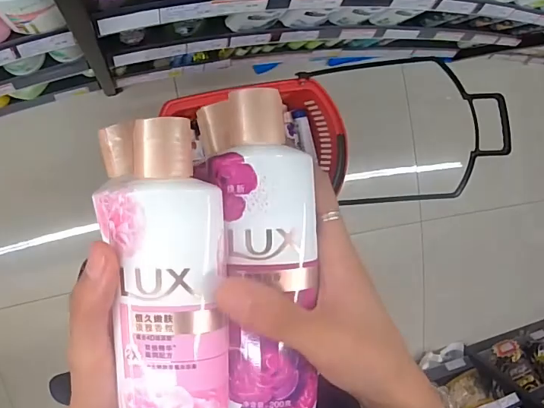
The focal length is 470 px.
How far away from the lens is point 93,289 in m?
0.193

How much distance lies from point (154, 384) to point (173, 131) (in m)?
0.118

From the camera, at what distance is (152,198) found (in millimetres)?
200

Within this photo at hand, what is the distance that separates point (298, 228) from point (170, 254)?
66 mm

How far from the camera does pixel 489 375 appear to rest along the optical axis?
164.8cm

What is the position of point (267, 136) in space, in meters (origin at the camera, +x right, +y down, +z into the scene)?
(-0.001, -0.033, 0.228)

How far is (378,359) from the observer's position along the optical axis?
0.220m

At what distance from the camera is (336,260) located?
0.779 ft

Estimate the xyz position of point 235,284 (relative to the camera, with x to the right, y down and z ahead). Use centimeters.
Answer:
(-1.6, 3.5, 20.1)

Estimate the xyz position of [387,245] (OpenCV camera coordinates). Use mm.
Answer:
(412, 133, 1630)

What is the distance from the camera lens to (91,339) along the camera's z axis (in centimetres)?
19.9

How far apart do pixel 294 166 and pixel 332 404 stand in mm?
177

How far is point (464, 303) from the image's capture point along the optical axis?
1.790 meters

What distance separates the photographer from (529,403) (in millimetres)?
1353

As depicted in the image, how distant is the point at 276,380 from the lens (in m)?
0.227
